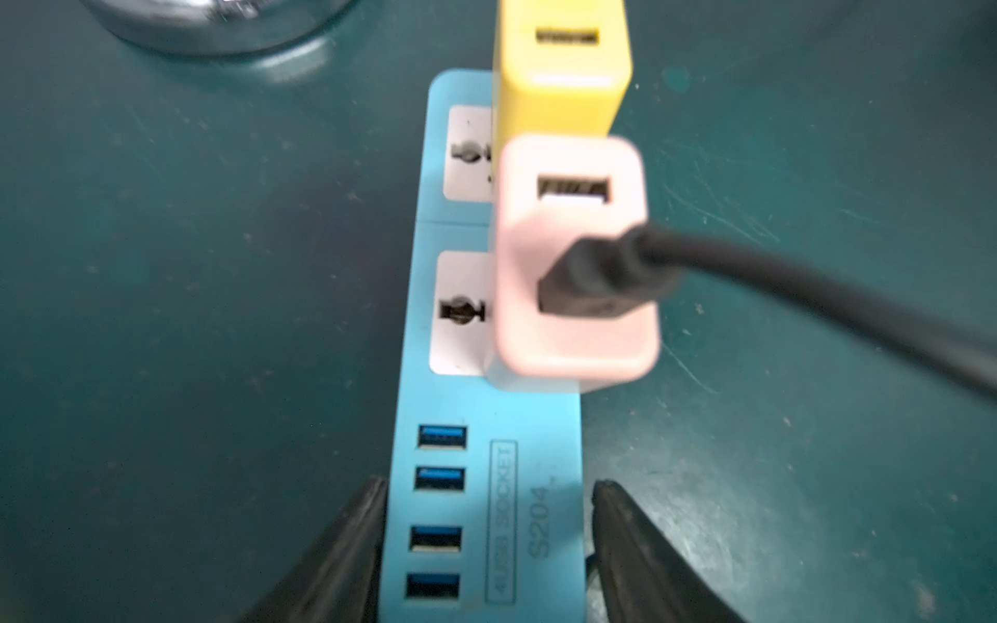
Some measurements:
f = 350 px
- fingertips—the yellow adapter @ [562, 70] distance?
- The yellow adapter @ [562, 70] lies roughly 97 millimeters from the fingertips.
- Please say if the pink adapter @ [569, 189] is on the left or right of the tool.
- Aligning the TCP with the pink adapter @ [569, 189] requires a shift to the right.
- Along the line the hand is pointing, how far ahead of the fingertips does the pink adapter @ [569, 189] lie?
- The forward distance from the fingertips along the tool axis to the pink adapter @ [569, 189] is 7 millimeters.
